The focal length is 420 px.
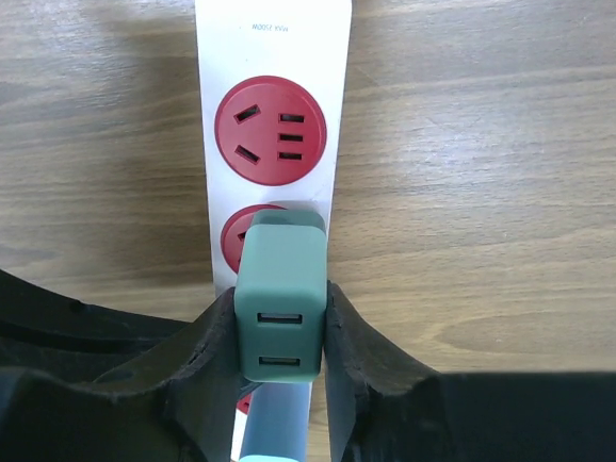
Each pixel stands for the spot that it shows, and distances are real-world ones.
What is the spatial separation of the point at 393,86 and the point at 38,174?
0.159 metres

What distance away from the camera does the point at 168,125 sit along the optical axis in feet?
0.562

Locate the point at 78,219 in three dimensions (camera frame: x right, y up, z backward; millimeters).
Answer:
(-110, 5, -199)

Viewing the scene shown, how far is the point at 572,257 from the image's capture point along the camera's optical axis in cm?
18.9

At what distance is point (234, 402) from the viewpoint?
0.391 feet

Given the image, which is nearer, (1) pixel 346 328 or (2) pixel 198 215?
(1) pixel 346 328

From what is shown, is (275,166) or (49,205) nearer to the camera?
(275,166)

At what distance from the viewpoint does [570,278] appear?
195 millimetres

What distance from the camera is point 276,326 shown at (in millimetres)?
119

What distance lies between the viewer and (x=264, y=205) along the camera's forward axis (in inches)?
5.90

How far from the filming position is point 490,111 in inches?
6.28

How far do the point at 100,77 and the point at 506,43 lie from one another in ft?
0.495

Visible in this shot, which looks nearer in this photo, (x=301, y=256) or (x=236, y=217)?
(x=301, y=256)

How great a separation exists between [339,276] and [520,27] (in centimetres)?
12.3

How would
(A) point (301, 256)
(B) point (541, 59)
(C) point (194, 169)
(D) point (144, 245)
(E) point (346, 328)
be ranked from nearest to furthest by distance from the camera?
(E) point (346, 328), (A) point (301, 256), (B) point (541, 59), (C) point (194, 169), (D) point (144, 245)

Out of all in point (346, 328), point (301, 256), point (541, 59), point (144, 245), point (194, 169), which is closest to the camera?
point (346, 328)

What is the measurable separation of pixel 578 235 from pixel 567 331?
0.189 feet

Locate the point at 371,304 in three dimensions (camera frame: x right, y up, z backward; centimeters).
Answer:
(3.2, -3.7, -21.2)

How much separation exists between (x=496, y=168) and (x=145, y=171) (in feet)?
0.483

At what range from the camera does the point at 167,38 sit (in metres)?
0.154

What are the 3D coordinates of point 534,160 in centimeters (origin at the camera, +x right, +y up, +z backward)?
(8.9, 2.8, -16.8)

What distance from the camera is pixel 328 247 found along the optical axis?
0.196 metres

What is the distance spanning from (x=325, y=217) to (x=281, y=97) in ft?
0.151
